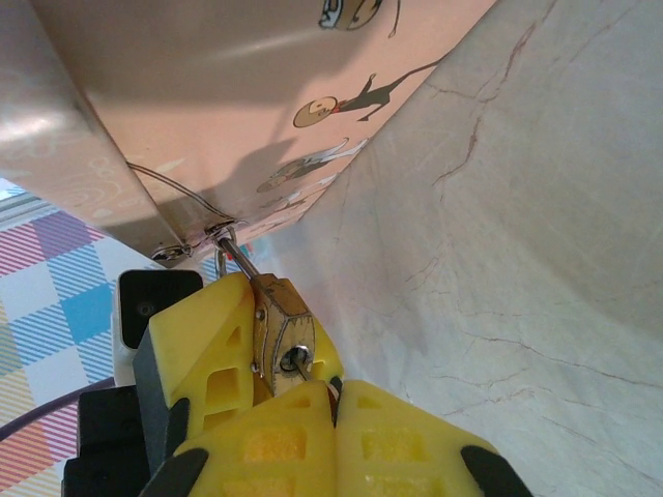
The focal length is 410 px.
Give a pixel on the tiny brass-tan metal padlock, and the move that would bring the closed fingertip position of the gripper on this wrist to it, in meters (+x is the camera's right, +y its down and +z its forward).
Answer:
(278, 329), offset (-0.014, -0.014, 0.016)

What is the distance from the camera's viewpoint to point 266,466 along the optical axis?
60 mm

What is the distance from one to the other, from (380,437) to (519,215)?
57 millimetres

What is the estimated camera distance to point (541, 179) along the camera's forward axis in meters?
0.08

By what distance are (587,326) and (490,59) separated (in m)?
0.06

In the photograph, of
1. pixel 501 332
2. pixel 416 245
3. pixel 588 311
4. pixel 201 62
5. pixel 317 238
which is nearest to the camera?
pixel 201 62

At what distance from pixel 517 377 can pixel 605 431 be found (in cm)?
2.6

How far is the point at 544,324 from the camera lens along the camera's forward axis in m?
0.10

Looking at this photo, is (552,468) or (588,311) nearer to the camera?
(588,311)

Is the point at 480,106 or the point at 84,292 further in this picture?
the point at 84,292

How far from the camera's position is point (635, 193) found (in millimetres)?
67

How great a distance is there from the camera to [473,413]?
15.5 centimetres

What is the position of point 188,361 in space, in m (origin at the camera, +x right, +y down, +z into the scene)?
(-0.038, 0.031, 0.112)

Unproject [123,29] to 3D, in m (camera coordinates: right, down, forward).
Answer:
(-0.024, -0.026, 0.047)

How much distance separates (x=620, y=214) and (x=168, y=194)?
9.6 centimetres

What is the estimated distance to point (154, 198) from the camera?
10.1 cm

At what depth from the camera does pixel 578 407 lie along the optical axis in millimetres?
100

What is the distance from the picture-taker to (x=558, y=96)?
7.2cm
